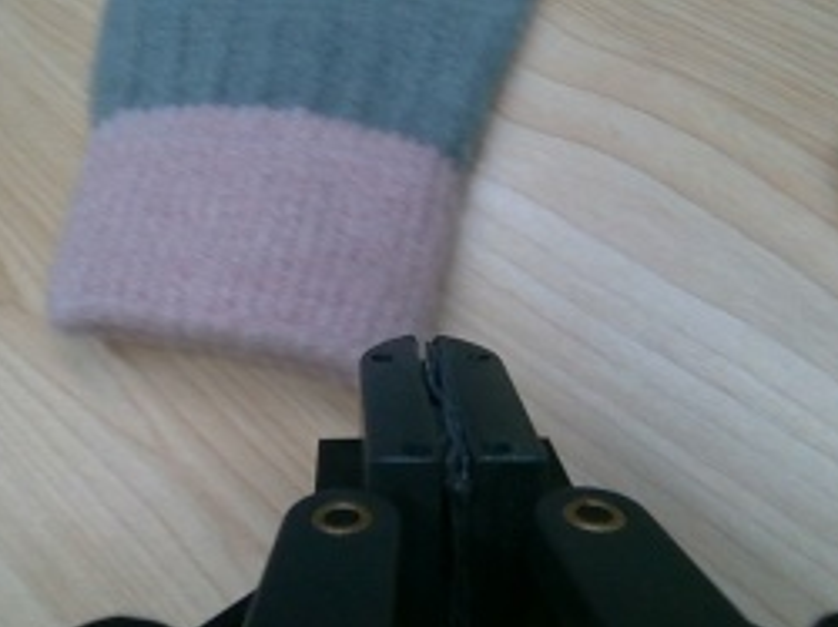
how big is the pink cuff at x=259, y=229 lengthwise
Measure in inches.
=> ~3.4 inches
